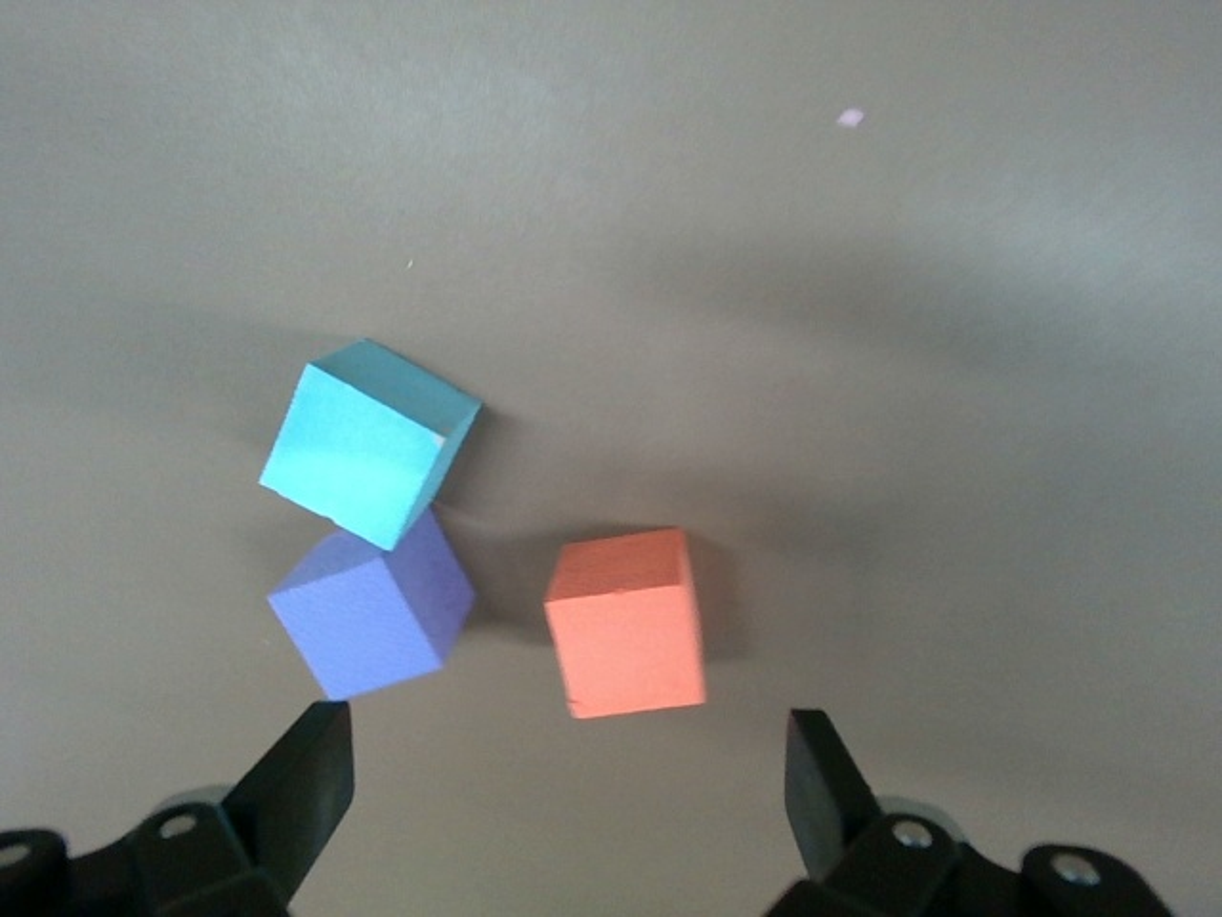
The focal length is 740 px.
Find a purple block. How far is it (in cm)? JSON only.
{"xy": [375, 616], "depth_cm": 32.3}
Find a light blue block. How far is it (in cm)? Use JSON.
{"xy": [375, 428], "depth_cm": 29.7}
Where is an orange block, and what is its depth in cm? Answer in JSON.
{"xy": [621, 597], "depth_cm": 31.5}
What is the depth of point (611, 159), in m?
0.311
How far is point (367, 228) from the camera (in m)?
0.327
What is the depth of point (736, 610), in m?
0.379
